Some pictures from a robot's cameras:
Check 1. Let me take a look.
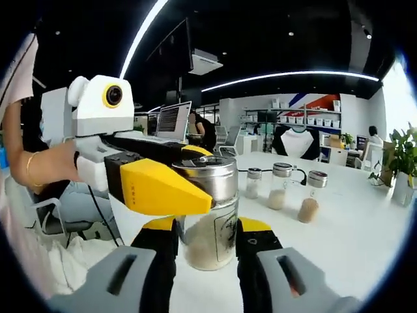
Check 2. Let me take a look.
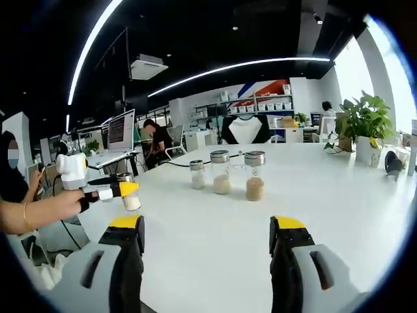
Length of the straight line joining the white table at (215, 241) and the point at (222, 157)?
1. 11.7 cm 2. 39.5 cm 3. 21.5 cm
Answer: 3
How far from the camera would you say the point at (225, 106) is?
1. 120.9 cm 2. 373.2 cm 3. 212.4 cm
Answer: 2
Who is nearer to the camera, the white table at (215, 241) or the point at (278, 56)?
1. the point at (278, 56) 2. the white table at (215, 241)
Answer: 2
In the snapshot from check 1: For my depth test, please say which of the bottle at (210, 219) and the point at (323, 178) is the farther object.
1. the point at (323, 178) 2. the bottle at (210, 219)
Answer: 1
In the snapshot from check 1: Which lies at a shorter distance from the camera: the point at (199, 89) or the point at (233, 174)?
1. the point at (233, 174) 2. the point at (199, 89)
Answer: 1
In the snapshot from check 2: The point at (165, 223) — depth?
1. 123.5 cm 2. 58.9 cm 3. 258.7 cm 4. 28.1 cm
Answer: 4
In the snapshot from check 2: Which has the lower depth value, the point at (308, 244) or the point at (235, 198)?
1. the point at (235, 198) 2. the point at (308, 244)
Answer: 2
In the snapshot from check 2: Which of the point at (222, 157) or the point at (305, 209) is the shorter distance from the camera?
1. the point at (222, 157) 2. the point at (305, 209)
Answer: 2
